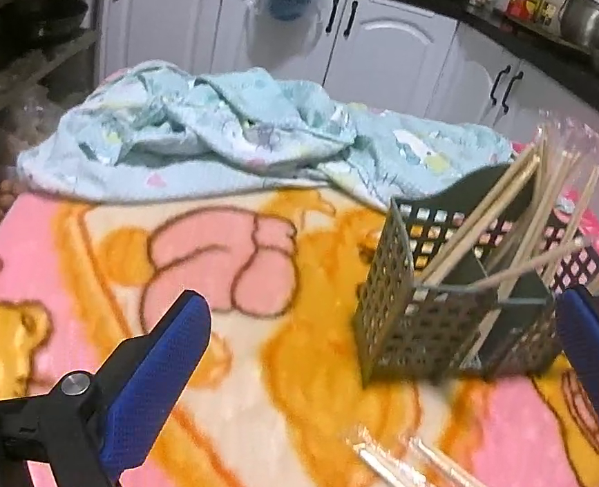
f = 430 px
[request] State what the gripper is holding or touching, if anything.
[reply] The gripper's jaws are open and it does not appear to be holding anything.
[request] The spot at (367, 26) — depth in centimeters? Use a full sentence.
[reply] Along the camera's viewing axis, the spot at (367, 26) is 128.8 cm out.
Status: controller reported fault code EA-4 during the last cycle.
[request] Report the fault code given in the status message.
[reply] EA-4
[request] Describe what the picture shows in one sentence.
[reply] A gripper with blue pads is over a pink and orange cartoon-patterned blanket, with a dark perforated basket of wooden chopsticks on the right, a crumpled light blue cloth behind, and white kitchen cabinets in the background.
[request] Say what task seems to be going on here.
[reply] The gripper seems to be sorting chopsticks into or out of a holder.
